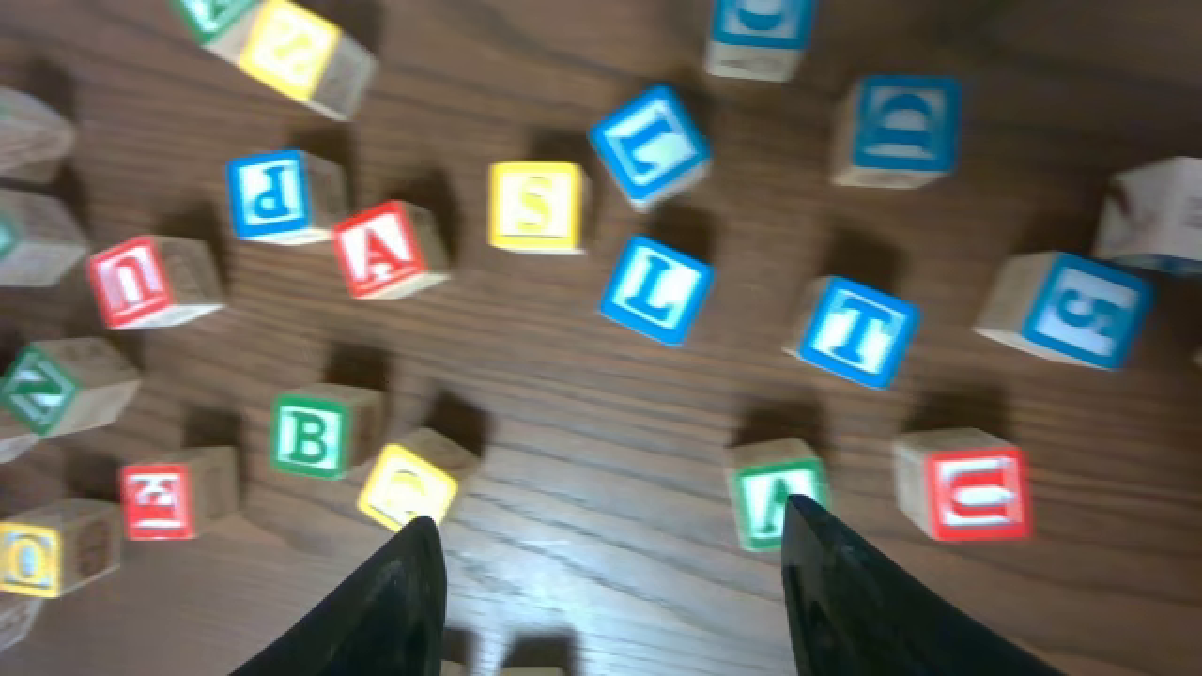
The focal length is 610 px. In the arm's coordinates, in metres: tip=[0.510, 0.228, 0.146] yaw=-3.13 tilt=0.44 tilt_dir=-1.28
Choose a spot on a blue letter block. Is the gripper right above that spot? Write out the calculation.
Blue letter block: at (652, 149)
Going straight down, the gripper lands at: (645, 422)
Gap right in the picture ~ 0.003 m
Gap up in the picture ~ 0.098 m
Picture right, in the arm's axes = (cos(yaw), sin(yaw)) = (cos(-3.13), sin(-3.13)) = (-1.000, -0.012)
Picture up, in the arm's axes = (-sin(yaw), cos(yaw)) = (0.012, -1.000)
Move = gap right * picture right + gap up * picture up = 0.003 * (-1.000, -0.012) + 0.098 * (0.012, -1.000) = (-0.002, -0.098) m
Goal = tip + move = (0.510, 0.228) + (-0.002, -0.098) = (0.508, 0.130) m
Distance to move = sqrt((-0.002)**2 + (-0.098)**2) = 0.098 m
Lined up (within 0.02 m)? 0.098 >= 0.02, so no
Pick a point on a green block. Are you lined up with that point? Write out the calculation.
Green block: at (765, 485)
Going straight down, the gripper lands at: (645, 422)
Gap right in the picture ~ 0.042 m
Gap up in the picture ~ -0.016 m
Picture right, in the arm's axes = (cos(yaw), sin(yaw)) = (cos(-3.13), sin(-3.13)) = (-1.000, -0.012)
Picture up, in the arm's axes = (-sin(yaw), cos(yaw)) = (0.012, -1.000)
Move = gap right * picture right + gap up * picture up = 0.042 * (-1.000, -0.012) + (-0.016) * (0.012, -1.000) = (-0.042, 0.015) m
Goal = tip + move = (0.510, 0.228) + (-0.042, 0.015) = (0.468, 0.243) m
Distance to move = sqrt((-0.042)**2 + 0.015**2) = 0.045 m
Lined up (within 0.02 m)? 0.045 >= 0.02, so no
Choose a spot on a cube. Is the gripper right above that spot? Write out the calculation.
Cube: at (1065, 307)
Going straight down, the gripper lands at: (645, 422)
Gap right in the picture ~ 0.134 m
Gap up in the picture ~ 0.044 m
Picture right, in the arm's axes = (cos(yaw), sin(yaw)) = (cos(-3.13), sin(-3.13)) = (-1.000, -0.012)
Picture up, in the arm's axes = (-sin(yaw), cos(yaw)) = (0.012, -1.000)
Move = gap right * picture right + gap up * picture up = 0.134 * (-1.000, -0.012) + 0.044 * (0.012, -1.000) = (-0.133, -0.046) m
Goal = tip + move = (0.510, 0.228) + (-0.133, -0.046) = (0.377, 0.182) m
Distance to move = sqrt((-0.133)**2 + (-0.046)**2) = 0.141 m
Lined up (within 0.02 m)? 0.141 >= 0.02, so no
